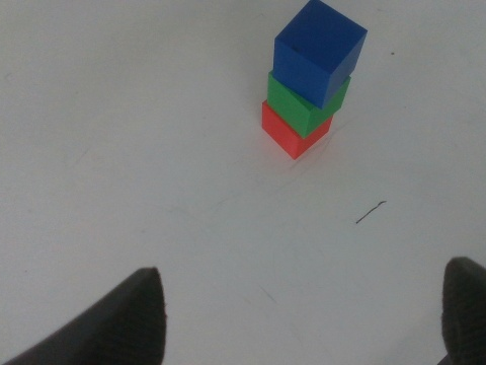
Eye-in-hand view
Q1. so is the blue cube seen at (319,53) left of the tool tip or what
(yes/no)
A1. No.

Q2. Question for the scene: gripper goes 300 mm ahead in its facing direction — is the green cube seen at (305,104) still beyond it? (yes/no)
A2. No.

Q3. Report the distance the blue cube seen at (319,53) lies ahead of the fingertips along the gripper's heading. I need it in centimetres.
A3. About 23.9 cm along the axis.

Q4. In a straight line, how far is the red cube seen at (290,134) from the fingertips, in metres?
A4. Roughly 0.295 m.

